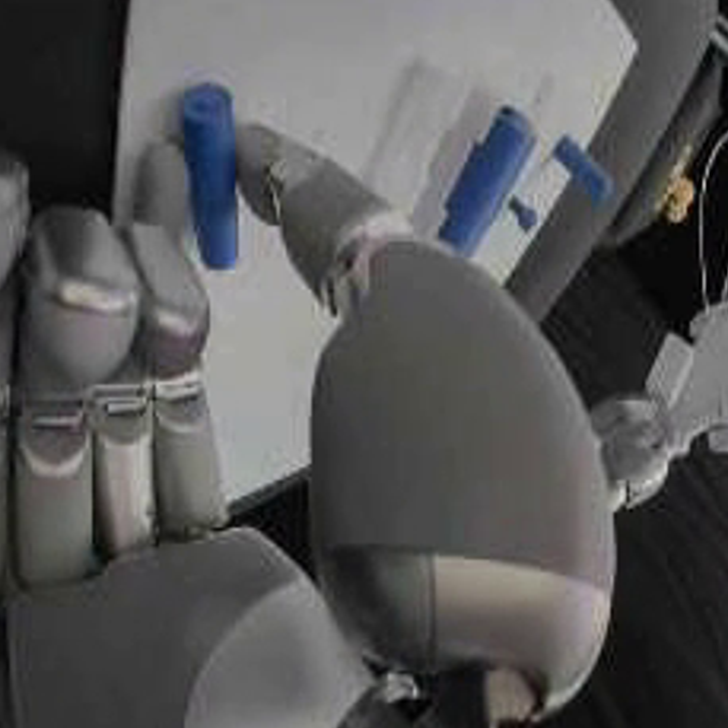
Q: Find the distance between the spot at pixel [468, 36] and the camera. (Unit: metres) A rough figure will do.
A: About 0.15 metres.
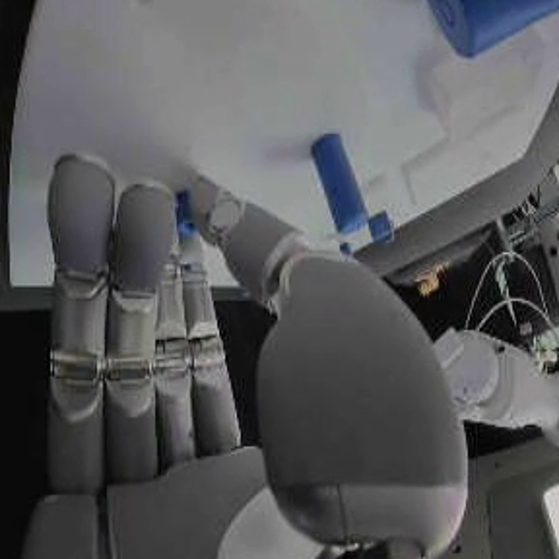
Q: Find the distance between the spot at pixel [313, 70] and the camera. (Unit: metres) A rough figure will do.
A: About 0.10 metres.
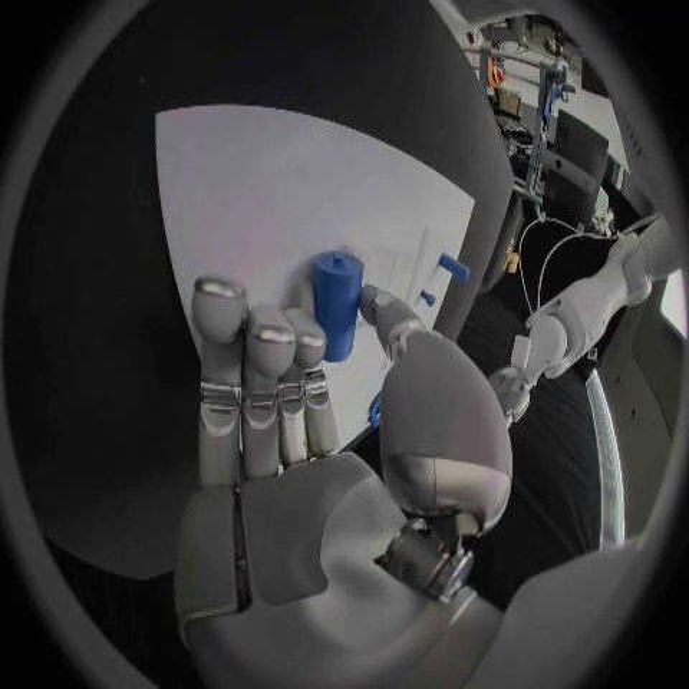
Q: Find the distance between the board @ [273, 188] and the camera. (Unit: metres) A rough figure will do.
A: About 0.09 metres.
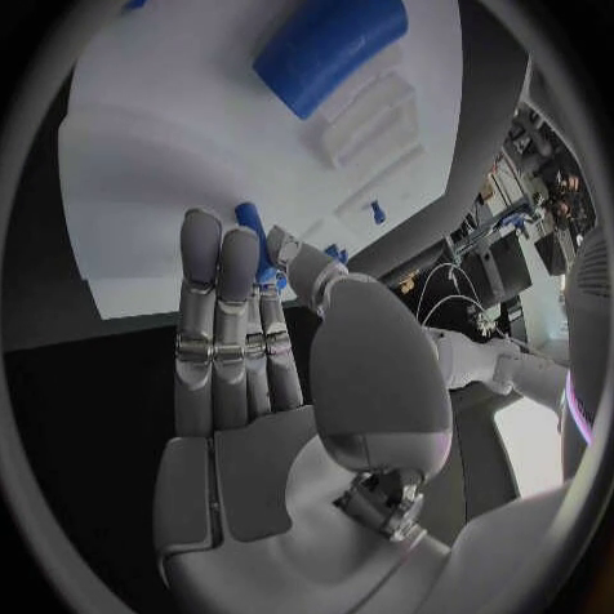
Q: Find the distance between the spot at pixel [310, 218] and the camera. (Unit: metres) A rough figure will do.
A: About 0.17 metres.
